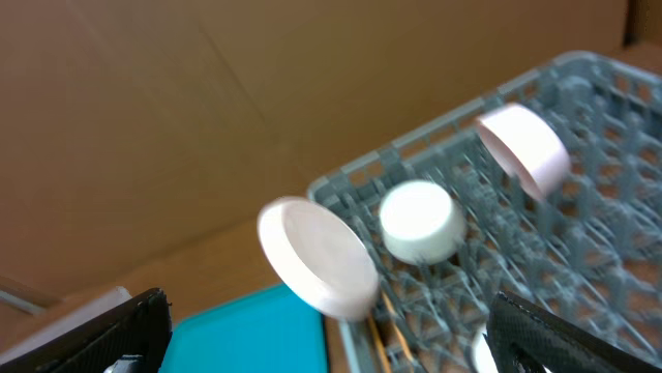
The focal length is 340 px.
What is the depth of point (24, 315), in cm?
92.0
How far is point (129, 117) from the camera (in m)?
0.59
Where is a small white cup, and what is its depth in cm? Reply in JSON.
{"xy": [421, 219], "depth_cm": 44.3}
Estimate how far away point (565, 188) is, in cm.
47.1
